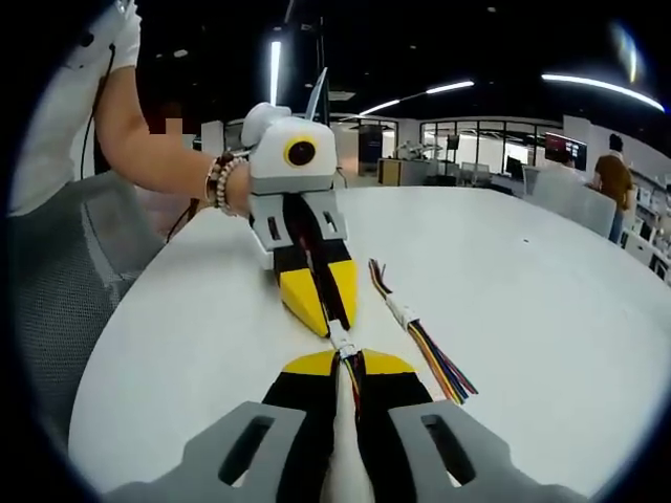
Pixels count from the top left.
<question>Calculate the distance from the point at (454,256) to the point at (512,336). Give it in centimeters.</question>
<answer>13.9 cm</answer>
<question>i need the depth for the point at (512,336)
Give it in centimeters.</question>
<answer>12.5 cm</answer>
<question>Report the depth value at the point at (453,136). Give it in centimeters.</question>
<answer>415.9 cm</answer>
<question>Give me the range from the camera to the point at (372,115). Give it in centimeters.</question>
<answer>541.0 cm</answer>
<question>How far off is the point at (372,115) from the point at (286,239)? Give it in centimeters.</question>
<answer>665.7 cm</answer>
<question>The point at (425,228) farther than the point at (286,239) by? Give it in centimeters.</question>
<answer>17.0 cm</answer>
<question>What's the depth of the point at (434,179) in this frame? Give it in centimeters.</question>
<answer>486.1 cm</answer>
